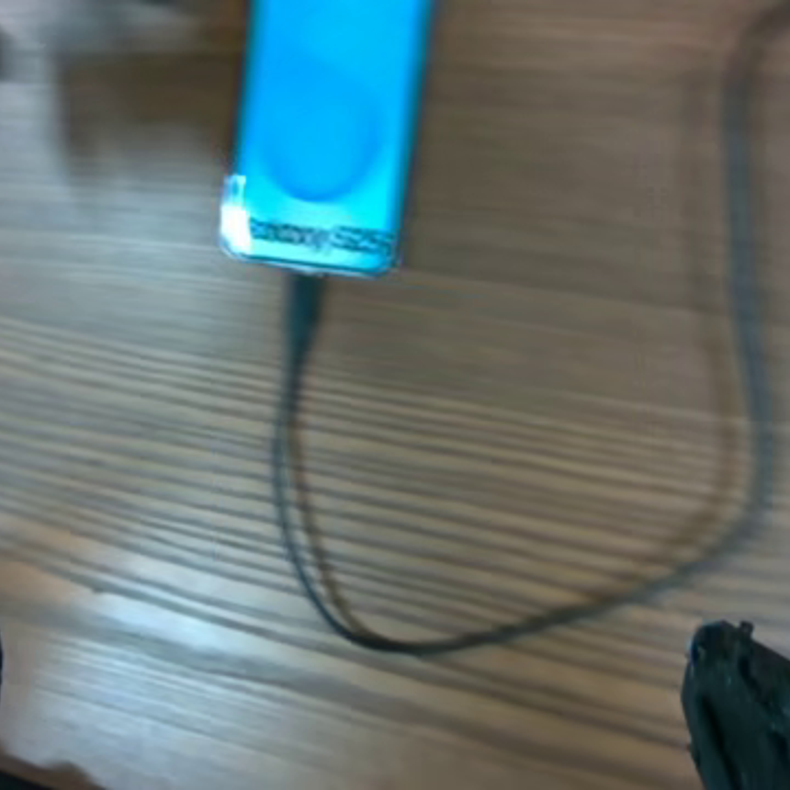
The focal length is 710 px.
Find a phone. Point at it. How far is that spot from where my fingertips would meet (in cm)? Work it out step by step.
Where the fingertips would meet: pixel (342, 654), depth ≈ 9.5 cm
Phone: pixel (339, 51), depth ≈ 26.9 cm
Forward = object depth − fingertip depth = 26.9 − 9.5 = 17.4 cm
Right of the fingertips ≈ -0.2 cm
Down from the fingertips ≈ -16.4 cm
Straight-line distance = √(forward² + right² + down²) = √(17.4² + (-0.2)² + (-16.4)²) = 23.9 cm
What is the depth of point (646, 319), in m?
0.257
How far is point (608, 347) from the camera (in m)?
0.261
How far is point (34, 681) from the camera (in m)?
0.345
